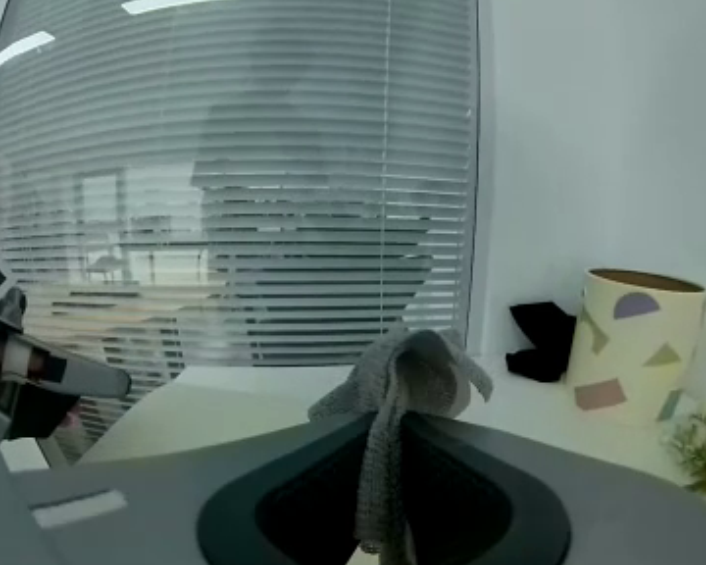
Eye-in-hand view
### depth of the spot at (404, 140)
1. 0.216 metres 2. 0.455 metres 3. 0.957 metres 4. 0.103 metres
2.

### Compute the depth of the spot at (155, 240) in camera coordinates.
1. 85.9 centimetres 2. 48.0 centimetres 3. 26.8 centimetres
2.

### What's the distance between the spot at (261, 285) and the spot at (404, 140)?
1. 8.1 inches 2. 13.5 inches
2.

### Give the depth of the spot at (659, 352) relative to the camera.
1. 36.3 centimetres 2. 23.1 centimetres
2.

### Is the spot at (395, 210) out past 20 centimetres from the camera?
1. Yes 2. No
1.

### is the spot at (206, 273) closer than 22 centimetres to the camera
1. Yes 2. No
2.

